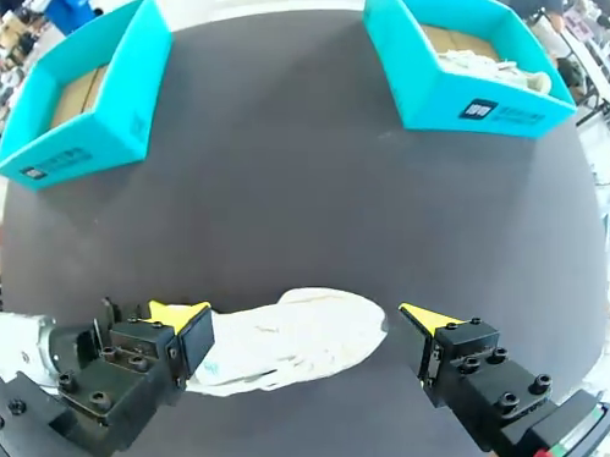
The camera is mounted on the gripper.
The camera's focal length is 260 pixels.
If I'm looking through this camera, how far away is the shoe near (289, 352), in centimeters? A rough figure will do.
Maybe 22 cm.
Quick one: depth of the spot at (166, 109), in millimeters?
356 mm, roughly.
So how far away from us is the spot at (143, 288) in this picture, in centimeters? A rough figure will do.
31 cm.
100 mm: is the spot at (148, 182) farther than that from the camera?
yes
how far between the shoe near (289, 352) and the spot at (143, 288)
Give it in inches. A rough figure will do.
Roughly 9 in in a straight line.
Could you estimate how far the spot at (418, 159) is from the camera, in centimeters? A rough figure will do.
It's roughly 35 cm from the lens.
